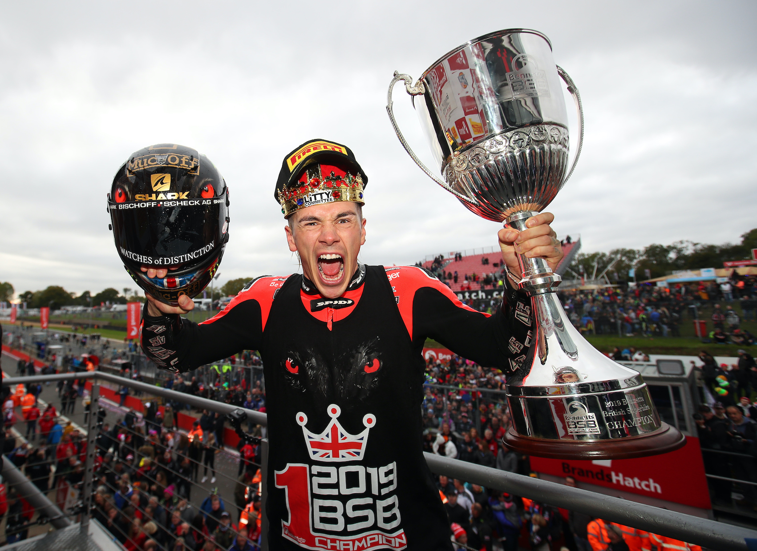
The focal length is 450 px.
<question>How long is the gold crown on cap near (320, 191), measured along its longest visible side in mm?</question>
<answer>186mm.</answer>
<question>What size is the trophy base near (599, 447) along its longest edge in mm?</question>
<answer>272mm.</answer>
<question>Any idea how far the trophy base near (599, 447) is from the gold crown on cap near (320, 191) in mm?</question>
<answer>709mm.</answer>
